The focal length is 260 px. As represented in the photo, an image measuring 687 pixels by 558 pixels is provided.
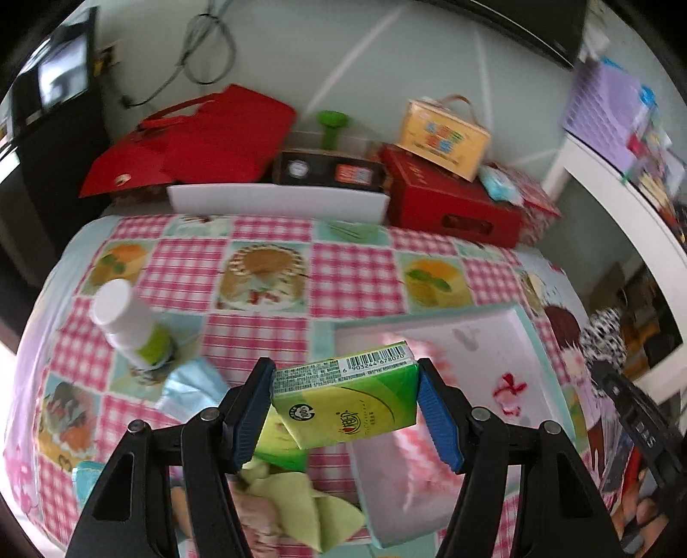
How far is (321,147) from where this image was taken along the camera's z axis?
0.61 meters

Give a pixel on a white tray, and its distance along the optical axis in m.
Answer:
(430,322), 0.313 m

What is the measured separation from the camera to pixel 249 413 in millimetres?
77

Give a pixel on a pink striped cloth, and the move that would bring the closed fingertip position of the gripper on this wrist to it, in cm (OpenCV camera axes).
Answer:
[412,433], offset (6.4, 9.1, 7.9)

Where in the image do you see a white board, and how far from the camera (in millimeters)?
(274, 201), 426 millimeters

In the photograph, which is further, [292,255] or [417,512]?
[292,255]

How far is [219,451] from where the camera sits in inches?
2.35

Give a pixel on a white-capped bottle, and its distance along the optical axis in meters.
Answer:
(124, 317), 0.166 meters

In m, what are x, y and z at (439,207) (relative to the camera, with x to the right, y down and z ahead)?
(0.197, -0.180, 0.491)

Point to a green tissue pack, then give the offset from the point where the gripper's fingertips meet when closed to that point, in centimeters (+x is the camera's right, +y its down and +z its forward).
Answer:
(348, 399), offset (0.3, 0.7, -3.0)

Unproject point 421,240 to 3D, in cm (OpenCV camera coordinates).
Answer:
(13.4, -9.3, 42.4)

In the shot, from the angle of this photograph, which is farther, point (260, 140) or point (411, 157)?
point (411, 157)

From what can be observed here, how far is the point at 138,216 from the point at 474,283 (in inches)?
23.62

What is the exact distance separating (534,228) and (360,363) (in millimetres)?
777

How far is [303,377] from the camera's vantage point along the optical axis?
0.10m

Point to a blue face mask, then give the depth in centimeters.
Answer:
[188,386], 21.2 centimeters

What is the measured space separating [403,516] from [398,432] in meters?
0.09

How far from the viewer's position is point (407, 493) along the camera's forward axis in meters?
0.20

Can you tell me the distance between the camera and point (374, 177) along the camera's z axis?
429mm

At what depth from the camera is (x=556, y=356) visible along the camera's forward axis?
0.32 meters

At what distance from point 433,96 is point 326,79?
278 millimetres

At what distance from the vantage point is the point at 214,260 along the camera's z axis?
1.092 ft

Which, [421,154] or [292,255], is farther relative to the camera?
[421,154]
